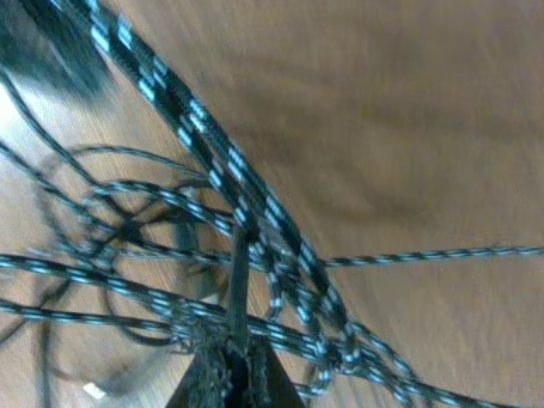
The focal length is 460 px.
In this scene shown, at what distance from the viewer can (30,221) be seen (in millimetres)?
293

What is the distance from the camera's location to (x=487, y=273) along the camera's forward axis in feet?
0.904

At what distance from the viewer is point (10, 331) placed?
295 millimetres

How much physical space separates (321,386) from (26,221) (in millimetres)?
215

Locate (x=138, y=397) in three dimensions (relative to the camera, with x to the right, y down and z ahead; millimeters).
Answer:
(-86, 124, 290)

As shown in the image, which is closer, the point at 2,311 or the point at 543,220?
the point at 543,220

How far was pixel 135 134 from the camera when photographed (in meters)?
0.287

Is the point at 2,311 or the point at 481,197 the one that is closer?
the point at 481,197

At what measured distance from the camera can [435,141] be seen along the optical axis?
0.276 m

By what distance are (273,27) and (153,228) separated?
5.74 inches

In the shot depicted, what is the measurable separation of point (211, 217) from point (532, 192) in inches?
7.40

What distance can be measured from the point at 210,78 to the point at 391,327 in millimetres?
188

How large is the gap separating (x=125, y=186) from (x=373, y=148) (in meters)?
0.156

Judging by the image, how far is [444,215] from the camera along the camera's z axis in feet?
0.907

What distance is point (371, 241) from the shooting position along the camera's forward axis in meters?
0.279

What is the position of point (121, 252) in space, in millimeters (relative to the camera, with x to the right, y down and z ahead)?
(-96, 31, 287)

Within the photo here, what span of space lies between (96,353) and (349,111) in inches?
8.74

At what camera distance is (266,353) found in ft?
0.267

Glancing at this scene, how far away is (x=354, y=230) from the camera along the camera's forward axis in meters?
0.280

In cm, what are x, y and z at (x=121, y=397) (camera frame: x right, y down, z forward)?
(-9.7, 12.4, 29.1)
